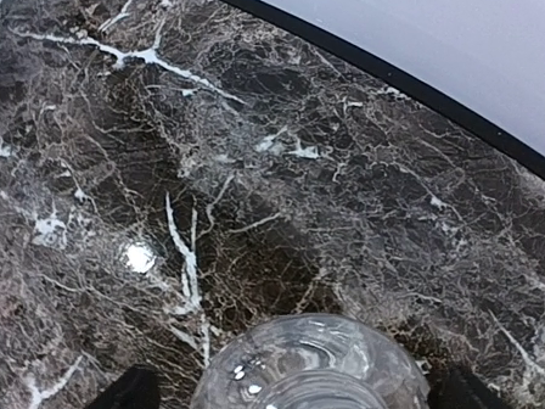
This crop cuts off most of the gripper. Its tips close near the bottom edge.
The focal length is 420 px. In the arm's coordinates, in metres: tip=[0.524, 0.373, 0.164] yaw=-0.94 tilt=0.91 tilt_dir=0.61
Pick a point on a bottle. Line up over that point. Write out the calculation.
Bottle: at (254, 398)
Where the gripper would land: (295, 383)
Offset right in the image ≈ -0.017 m
Offset up in the image ≈ -0.006 m
Image right, in the arm's axes = (cos(yaw), sin(yaw)) = (cos(-0.94), sin(-0.94)) = (0.590, -0.808)
Image up, in the arm's axes = (-sin(yaw), cos(yaw)) = (0.808, 0.590)
Move = offset right * image right + offset up * image up = -0.017 * (0.590, -0.808) + (-0.006) * (0.808, 0.590) = (-0.015, 0.010) m
Target = tip + move = (0.524, 0.373) + (-0.015, 0.010) = (0.509, 0.383) m
Length of the move = sqrt((-0.015)^2 + 0.010^2) = 0.018 m
Lined up before moving (within 0.02 m)? 0.018 < 0.02, so yes
